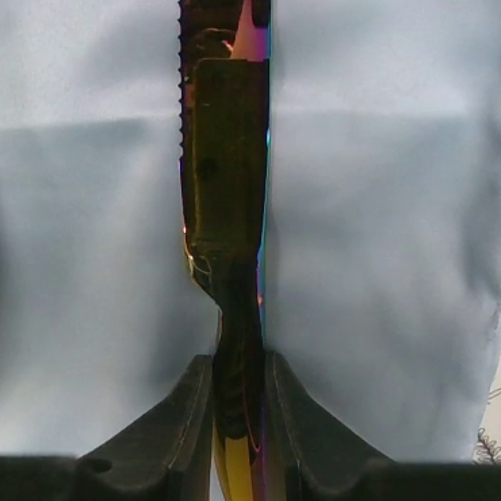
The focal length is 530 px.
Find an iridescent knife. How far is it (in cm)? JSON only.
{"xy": [225, 2], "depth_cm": 9.8}
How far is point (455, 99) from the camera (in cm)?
10.6
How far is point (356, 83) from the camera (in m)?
0.107
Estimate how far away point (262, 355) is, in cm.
14.0
